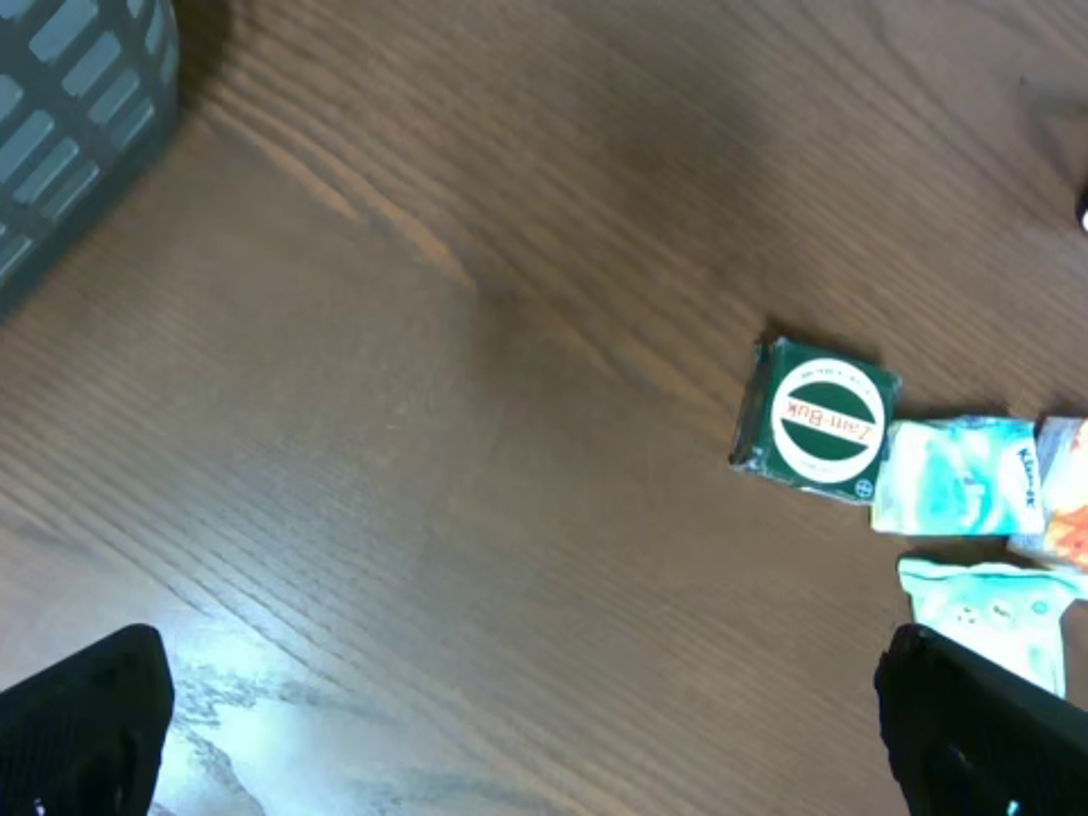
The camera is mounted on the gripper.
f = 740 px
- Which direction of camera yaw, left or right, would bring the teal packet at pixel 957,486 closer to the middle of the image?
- right
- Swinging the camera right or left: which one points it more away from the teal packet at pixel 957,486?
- left
